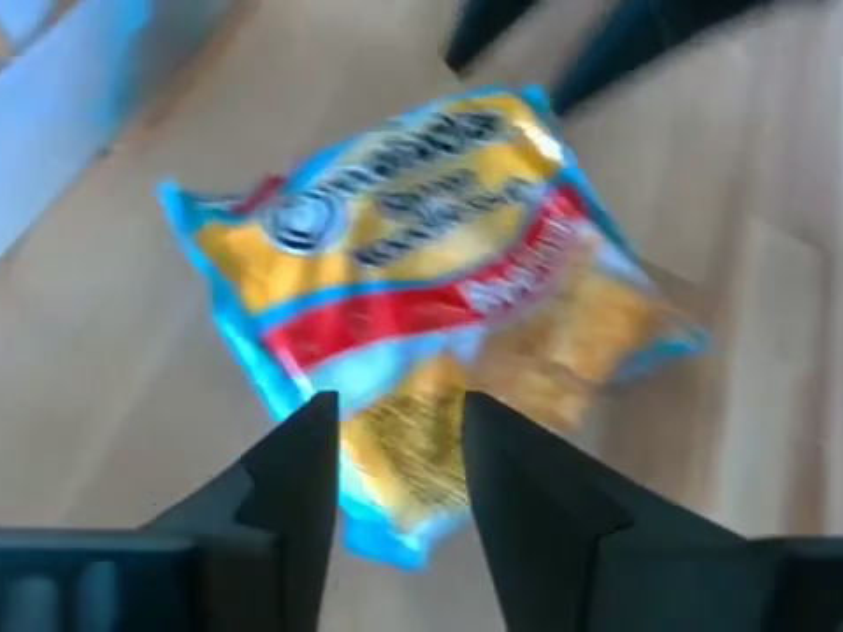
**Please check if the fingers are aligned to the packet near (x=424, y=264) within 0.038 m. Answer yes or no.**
yes

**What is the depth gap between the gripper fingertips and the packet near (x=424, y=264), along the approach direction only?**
5.4 cm

